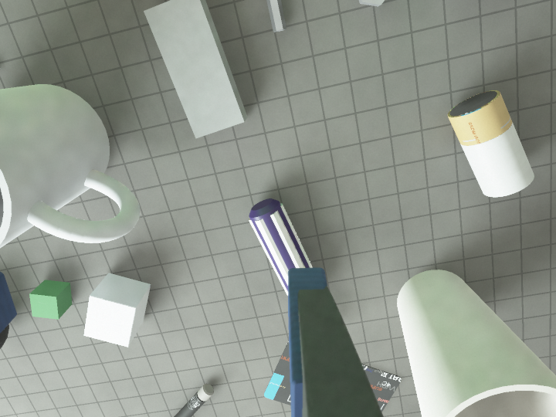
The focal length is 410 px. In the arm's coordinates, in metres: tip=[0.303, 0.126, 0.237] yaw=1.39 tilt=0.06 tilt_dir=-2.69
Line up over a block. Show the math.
Block: at (197, 65)
Going straight down, the gripper lands at: (233, 154)
Gap right in the picture ~ -0.013 m
Gap up in the picture ~ 0.049 m
Picture right, in the arm's axes = (cos(yaw), sin(yaw)) = (cos(1.39), sin(1.39)) = (0.180, 0.984)
Picture up, in the arm's axes = (-sin(yaw), cos(yaw)) = (-0.984, 0.180)
Move = gap right * picture right + gap up * picture up = -0.013 * (0.180, 0.984) + 0.049 * (-0.984, 0.180) = (-0.051, -0.004) m
Goal = tip + move = (0.303, 0.126) + (-0.051, -0.004) = (0.252, 0.122) m
Distance to move = sqrt((-0.051)**2 + (-0.004)**2) = 0.051 m
Lined up to begin with (within 0.02 m)? 0.051 >= 0.02, so no
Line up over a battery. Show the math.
Battery: at (491, 144)
Going straight down, the gripper lands at: (233, 154)
Gap right in the picture ~ 0.133 m
Gap up in the picture ~ 0.010 m
Picture right, in the arm's axes = (cos(yaw), sin(yaw)) = (cos(1.39), sin(1.39)) = (0.180, 0.984)
Picture up, in the arm's axes = (-sin(yaw), cos(yaw)) = (-0.984, 0.180)
Move = gap right * picture right + gap up * picture up = 0.133 * (0.180, 0.984) + 0.010 * (-0.984, 0.180) = (0.014, 0.133) m
Goal = tip + move = (0.303, 0.126) + (0.014, 0.133) = (0.317, 0.259) m
Distance to move = sqrt(0.014**2 + 0.133**2) = 0.134 m
Lined up to begin with (within 0.02 m)? 0.134 >= 0.02, so no
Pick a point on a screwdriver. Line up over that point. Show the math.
Screwdriver: at (278, 239)
Going straight down, the gripper lands at: (233, 154)
Gap right in the picture ~ 0.027 m
Gap up in the picture ~ -0.045 m
Picture right, in the arm's axes = (cos(yaw), sin(yaw)) = (cos(1.39), sin(1.39)) = (0.180, 0.984)
Picture up, in the arm's axes = (-sin(yaw), cos(yaw)) = (-0.984, 0.180)
Move = gap right * picture right + gap up * picture up = 0.027 * (0.180, 0.984) + (-0.045) * (-0.984, 0.180) = (0.049, 0.018) m
Goal = tip + move = (0.303, 0.126) + (0.049, 0.018) = (0.352, 0.144) m
Distance to move = sqrt(0.049**2 + 0.018**2) = 0.052 m
Lined up to begin with (within 0.02 m)? 0.052 >= 0.02, so no
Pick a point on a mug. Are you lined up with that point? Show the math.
Mug: at (55, 166)
Going straight down, the gripper lands at: (233, 154)
Gap right in the picture ~ -0.073 m
Gap up in the picture ~ 0.008 m (measured parallel to the ground, though from here the point appears below the landing spot)
Picture right, in the arm's axes = (cos(yaw), sin(yaw)) = (cos(1.39), sin(1.39)) = (0.180, 0.984)
Picture up, in the arm's axes = (-sin(yaw), cos(yaw)) = (-0.984, 0.180)
Move = gap right * picture right + gap up * picture up = -0.073 * (0.180, 0.984) + 0.008 * (-0.984, 0.180) = (-0.021, -0.070) m
Goal = tip + move = (0.303, 0.126) + (-0.021, -0.070) = (0.282, 0.056) m
Distance to move = sqrt((-0.021)**2 + (-0.070)**2) = 0.073 m
Lined up (within 0.02 m)? 0.073 >= 0.02, so no
